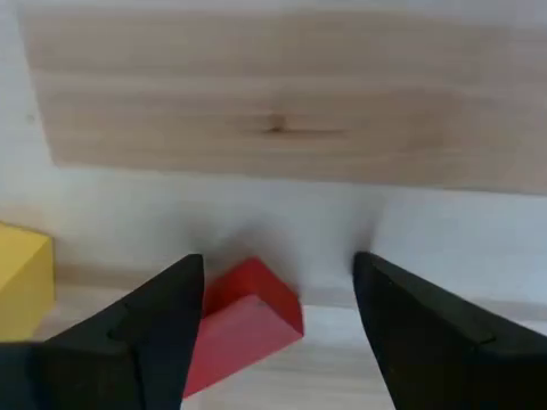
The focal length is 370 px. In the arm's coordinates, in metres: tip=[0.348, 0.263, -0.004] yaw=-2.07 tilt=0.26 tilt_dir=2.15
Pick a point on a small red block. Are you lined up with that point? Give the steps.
Small red block: at (245, 317)
Going straight down, the gripper lands at: (282, 270)
Error right in the picture ≈ -0.009 m
Error up in the picture ≈ -0.006 m
Picture right, in the arm's axes = (cos(yaw), sin(yaw)) = (cos(-2.07), sin(-2.07)) = (-0.479, -0.878)
Picture up, in the arm's axes = (-sin(yaw), cos(yaw)) = (0.878, -0.479)
Move = error right * picture right + error up * picture up = -0.009 * (-0.479, -0.878) + (-0.006) * (0.878, -0.479) = (-0.001, 0.011) m
Goal = tip + move = (0.348, 0.263) + (-0.001, 0.011) = (0.347, 0.274) m
Length of the move = sqrt((-0.001)^2 + 0.011^2) = 0.011 m
Lined up (within 0.02 m)? 0.011 < 0.02, so yes
